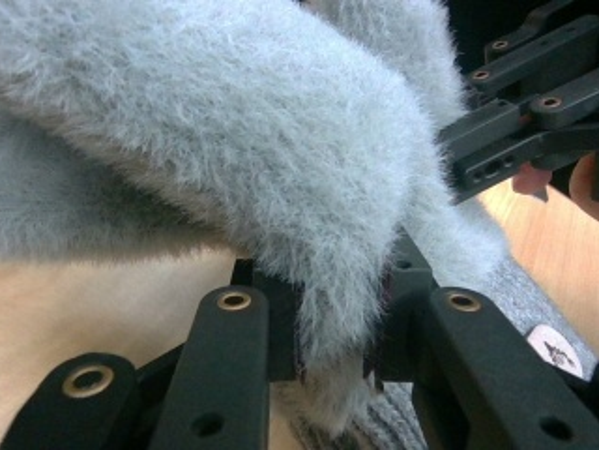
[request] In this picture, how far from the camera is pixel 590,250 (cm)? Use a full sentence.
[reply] Looking through the camera, pixel 590,250 is about 35.9 cm away.
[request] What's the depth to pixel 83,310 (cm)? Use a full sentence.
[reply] Pixel 83,310 sits 19.2 cm from the camera.
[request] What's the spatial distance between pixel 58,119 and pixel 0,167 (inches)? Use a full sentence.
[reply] The direct distance between pixel 58,119 and pixel 0,167 works out to 1.0 in.
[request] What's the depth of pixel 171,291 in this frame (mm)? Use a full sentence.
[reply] The camera is separated from pixel 171,291 by 212 mm.
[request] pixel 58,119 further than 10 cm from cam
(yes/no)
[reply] No
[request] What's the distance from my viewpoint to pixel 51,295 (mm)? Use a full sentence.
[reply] Measured from the camera, pixel 51,295 is 191 mm away.
